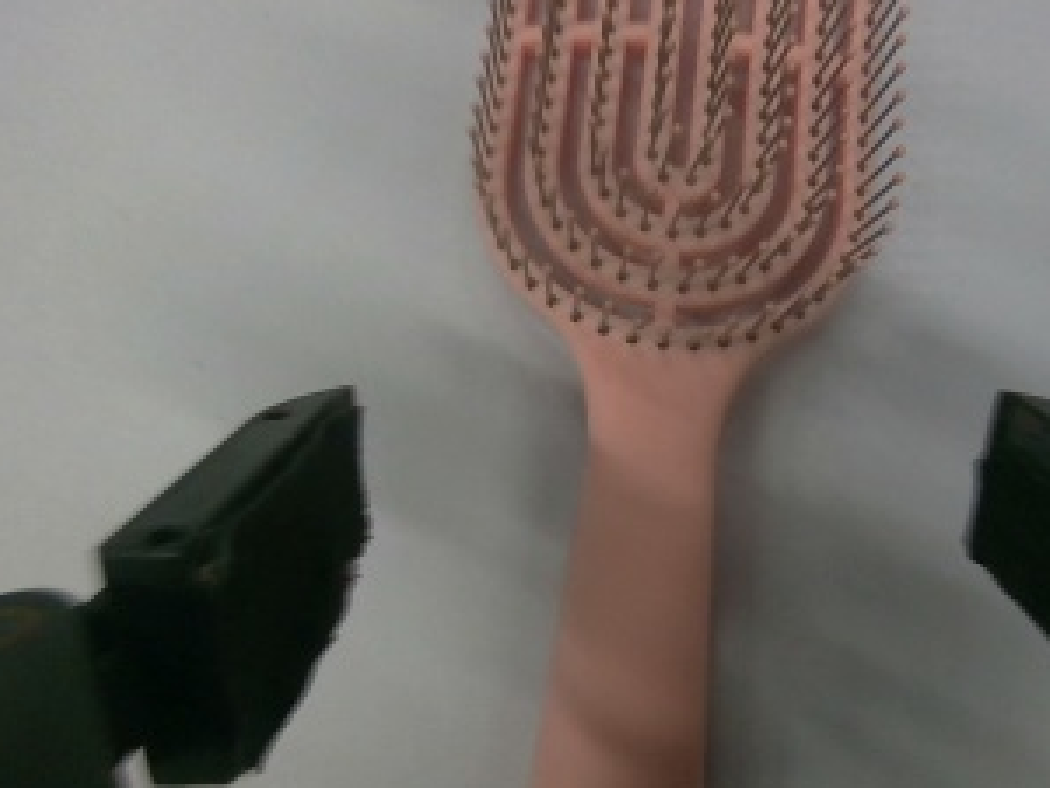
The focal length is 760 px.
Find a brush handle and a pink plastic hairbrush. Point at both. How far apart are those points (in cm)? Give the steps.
Brush handle: at (621, 758), depth: about 11.1 cm
Pink plastic hairbrush: at (687, 117), depth: about 13.1 cm
Gap in the image plane: about 10.1 cm
Depth gap = 13.1 - 11.1 = 2.0 cm
Straight-line distance = sqrt(gap in the image plane^2 + depth gap^2) = sqrt(10.1^2 + 2.0^2) = 10.3 cm
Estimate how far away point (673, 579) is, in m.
0.115
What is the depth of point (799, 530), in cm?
13.7
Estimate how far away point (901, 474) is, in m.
0.138
